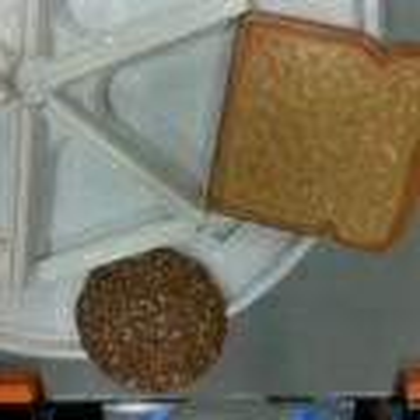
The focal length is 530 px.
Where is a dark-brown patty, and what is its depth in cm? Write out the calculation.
Pixel: (152, 316)
Opposite edges: (78, 320), (225, 320)
Size in the image = 225 − 78 = 147 px
Actual size ≈ 7.1 cm
Depth = focal length × actual size ÷ size in the image = 530 × 7.1 ÷ 147 = 25.6 cm
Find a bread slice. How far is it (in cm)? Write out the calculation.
Pixel: (316, 131)
Opposite edges: (303, 232), (343, 30)
Size in the image = √((343 − 303)² + (232 − 30)²) = 206 px
Actual size ≈ 7.9 cm
Depth = focal length × actual size ÷ size in the image = 530 × 7.9 ÷ 206 = 20.3 cm
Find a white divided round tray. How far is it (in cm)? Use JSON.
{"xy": [131, 96], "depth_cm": 22.2}
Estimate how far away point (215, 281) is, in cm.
25.6
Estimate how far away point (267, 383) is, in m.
0.389
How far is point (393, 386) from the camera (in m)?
0.384
